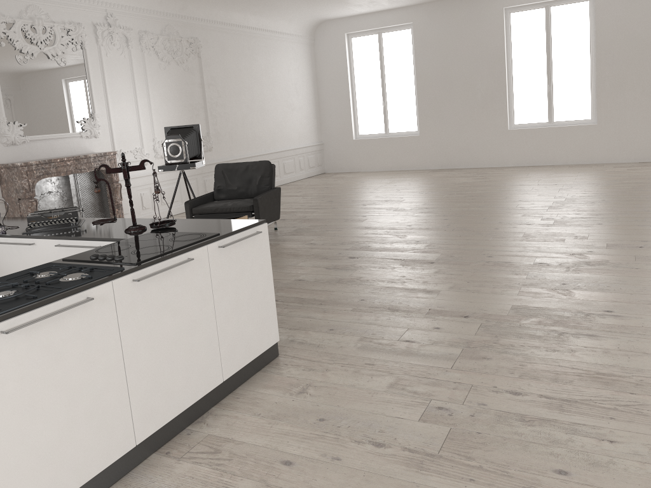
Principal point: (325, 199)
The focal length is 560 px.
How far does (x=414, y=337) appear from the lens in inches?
145

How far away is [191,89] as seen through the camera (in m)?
10.2

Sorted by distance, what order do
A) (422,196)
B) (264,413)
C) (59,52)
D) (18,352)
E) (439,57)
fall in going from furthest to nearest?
1. (439,57)
2. (422,196)
3. (59,52)
4. (264,413)
5. (18,352)

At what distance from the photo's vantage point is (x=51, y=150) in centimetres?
770

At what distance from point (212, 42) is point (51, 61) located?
11.9ft

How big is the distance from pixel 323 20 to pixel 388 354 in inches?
461

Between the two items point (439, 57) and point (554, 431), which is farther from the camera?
point (439, 57)

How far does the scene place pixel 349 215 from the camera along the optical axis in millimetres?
8278

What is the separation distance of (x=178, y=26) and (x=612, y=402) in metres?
9.18

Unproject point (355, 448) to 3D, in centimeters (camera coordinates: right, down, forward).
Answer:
(13, 112, 252)

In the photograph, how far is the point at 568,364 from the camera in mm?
3130

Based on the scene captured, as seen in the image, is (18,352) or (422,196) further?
(422,196)

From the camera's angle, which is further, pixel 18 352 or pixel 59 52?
pixel 59 52

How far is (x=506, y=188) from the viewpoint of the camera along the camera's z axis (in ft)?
31.3

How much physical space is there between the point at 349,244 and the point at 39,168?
400cm

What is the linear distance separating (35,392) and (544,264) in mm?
4229

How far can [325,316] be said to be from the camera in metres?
4.21

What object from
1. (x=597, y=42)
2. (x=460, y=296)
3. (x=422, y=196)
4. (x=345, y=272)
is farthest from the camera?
(x=597, y=42)

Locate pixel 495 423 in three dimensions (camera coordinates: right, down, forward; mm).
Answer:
(793, 1047, 2619)

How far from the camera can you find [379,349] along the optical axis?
3548 mm

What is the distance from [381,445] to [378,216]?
559cm

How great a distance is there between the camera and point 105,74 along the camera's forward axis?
27.9ft

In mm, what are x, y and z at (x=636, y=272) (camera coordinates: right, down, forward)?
(2540, 599, 4596)
